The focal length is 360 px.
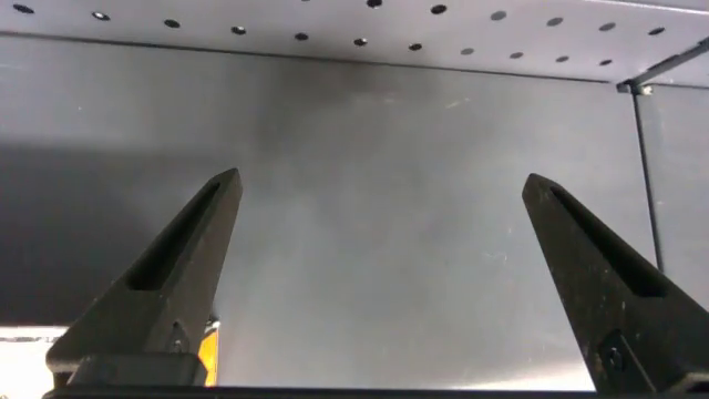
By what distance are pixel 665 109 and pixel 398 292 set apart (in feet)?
0.62

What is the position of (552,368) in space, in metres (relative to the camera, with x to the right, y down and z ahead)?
(0.095, 0.079, 0.170)

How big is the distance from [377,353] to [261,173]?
0.09 metres

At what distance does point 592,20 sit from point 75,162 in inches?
8.56

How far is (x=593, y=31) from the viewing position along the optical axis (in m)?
0.15

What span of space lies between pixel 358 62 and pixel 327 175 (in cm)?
5.6

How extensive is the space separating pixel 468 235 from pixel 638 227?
0.10m

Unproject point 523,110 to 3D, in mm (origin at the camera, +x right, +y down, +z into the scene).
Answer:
(88, -47, 185)

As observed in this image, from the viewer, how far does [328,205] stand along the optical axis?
0.16 m

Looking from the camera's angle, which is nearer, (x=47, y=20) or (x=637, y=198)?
(x=47, y=20)

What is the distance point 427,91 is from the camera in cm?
17.5

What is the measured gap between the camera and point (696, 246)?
0.654ft

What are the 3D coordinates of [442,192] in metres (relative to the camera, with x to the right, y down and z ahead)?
(0.042, -0.004, 0.170)

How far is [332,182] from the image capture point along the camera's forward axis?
0.532ft

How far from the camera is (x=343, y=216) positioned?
0.527ft

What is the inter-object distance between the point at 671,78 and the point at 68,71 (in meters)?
0.29

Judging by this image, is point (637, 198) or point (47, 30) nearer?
point (47, 30)

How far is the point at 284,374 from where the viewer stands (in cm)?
14.9

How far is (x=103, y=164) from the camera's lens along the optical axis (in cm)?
14.6

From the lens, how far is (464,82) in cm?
18.0
